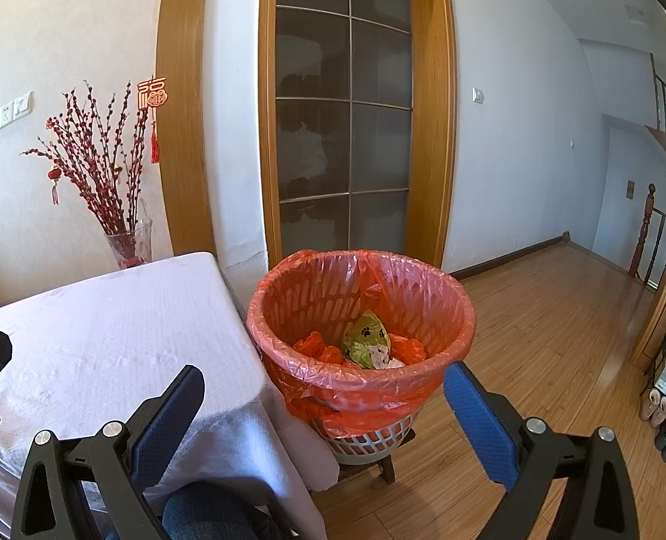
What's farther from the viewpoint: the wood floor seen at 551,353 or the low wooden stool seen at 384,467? The wood floor
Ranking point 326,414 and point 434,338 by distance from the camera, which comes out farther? Point 434,338
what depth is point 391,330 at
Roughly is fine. ~49 centimeters
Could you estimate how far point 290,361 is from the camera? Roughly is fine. ~26 centimeters
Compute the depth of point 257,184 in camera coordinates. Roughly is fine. ~101 centimeters
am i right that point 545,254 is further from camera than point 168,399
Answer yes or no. Yes
